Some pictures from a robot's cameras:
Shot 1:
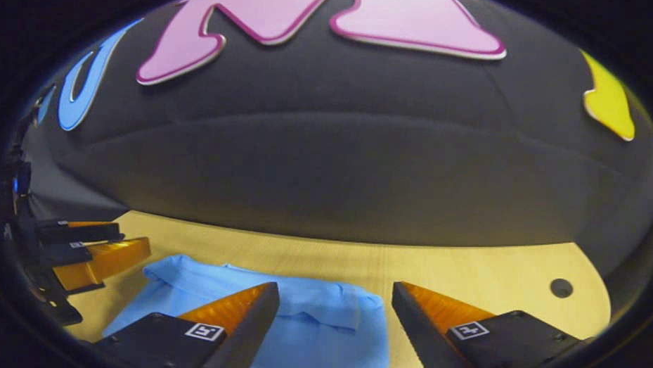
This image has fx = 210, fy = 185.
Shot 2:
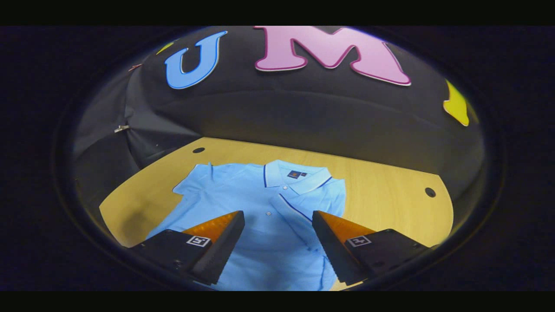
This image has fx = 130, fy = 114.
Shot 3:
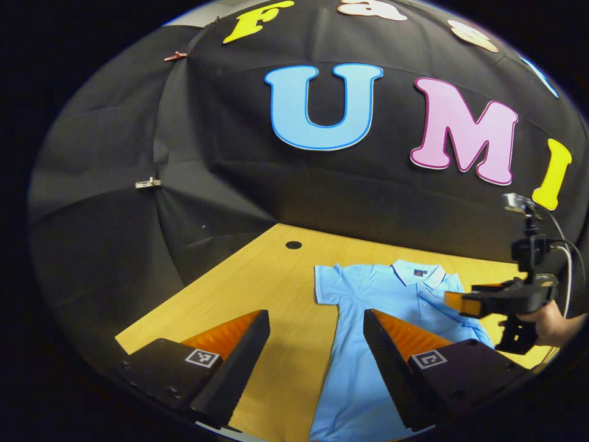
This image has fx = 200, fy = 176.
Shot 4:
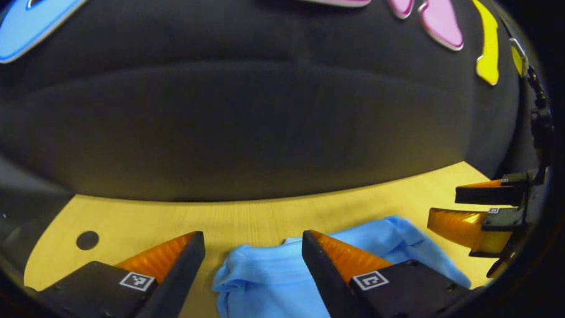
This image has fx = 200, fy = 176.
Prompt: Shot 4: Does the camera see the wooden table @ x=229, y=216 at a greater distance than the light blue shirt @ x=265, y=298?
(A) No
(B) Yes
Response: (B) Yes

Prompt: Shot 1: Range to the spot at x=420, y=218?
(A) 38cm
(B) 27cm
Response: (B) 27cm

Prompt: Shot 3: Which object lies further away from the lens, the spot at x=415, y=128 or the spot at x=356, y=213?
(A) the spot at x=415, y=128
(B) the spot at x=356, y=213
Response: (B) the spot at x=356, y=213

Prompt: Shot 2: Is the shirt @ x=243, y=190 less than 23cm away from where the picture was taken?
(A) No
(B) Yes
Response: (A) No

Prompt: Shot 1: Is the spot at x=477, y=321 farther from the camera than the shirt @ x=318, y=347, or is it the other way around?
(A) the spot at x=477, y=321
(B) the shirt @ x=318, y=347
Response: (B) the shirt @ x=318, y=347

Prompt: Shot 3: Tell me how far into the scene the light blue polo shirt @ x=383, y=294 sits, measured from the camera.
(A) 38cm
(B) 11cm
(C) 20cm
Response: (A) 38cm

